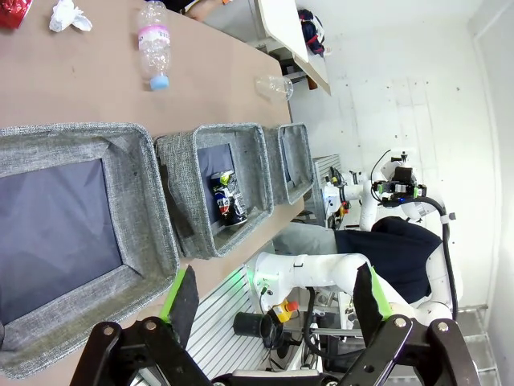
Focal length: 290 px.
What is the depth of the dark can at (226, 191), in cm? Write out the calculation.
True size ≈ 10.9 cm
Endpoints: (220, 172), (236, 224)
Apparent size = sqrt((236 - 220)^2 + (224 - 172)^2) = 54 px
Depth = focal length * true size / apparent size = 290 * 10.9 / 54 = 58.5 cm
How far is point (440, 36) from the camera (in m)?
2.609
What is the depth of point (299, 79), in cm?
340.6
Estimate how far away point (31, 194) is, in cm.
26.9
